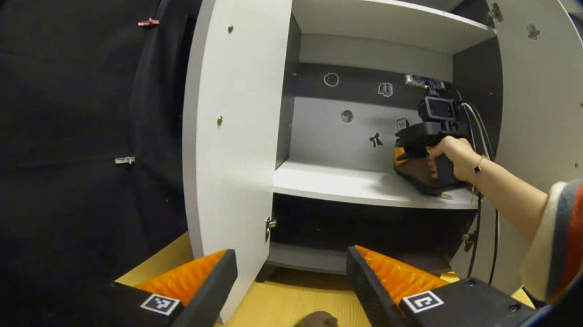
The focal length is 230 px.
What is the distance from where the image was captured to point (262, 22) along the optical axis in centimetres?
25.0

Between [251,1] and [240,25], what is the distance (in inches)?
2.01

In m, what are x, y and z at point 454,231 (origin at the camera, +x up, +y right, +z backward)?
(-0.206, 0.411, -0.442)

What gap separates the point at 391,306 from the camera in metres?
0.075

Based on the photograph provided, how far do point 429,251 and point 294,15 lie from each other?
0.779m

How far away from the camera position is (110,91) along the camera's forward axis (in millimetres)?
646

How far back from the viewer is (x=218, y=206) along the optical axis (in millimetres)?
229

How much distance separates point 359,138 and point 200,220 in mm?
565

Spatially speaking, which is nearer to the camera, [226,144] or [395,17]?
[226,144]

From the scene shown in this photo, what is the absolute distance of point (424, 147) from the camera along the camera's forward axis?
383 mm

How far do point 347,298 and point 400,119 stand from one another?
59.0cm

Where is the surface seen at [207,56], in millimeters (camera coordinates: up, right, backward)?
(101, -71, -160)

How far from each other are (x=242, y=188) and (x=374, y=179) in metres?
0.360

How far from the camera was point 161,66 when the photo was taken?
81.1 cm

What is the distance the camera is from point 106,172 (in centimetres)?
69.1

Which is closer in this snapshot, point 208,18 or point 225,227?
point 208,18

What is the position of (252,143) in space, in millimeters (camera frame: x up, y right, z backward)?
(30, -52, -297)

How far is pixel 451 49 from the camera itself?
1.560 ft

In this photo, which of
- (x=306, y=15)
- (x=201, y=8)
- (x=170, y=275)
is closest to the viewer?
(x=170, y=275)

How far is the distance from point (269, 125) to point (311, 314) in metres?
0.465

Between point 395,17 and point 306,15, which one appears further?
point 306,15

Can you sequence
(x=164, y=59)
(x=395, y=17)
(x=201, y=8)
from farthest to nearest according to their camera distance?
(x=164, y=59)
(x=395, y=17)
(x=201, y=8)

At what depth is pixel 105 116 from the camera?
2.140 feet
